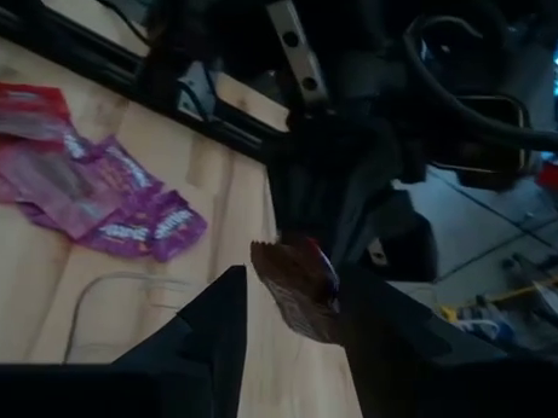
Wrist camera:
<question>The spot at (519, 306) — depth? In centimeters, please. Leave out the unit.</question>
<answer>285.6</answer>
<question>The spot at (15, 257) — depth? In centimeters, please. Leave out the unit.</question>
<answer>30.9</answer>
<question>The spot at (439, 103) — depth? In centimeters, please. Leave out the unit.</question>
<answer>18.1</answer>
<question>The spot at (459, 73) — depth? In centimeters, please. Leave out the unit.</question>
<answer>19.4</answer>
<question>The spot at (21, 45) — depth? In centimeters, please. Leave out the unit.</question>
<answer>44.0</answer>
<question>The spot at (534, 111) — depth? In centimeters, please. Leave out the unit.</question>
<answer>17.4</answer>
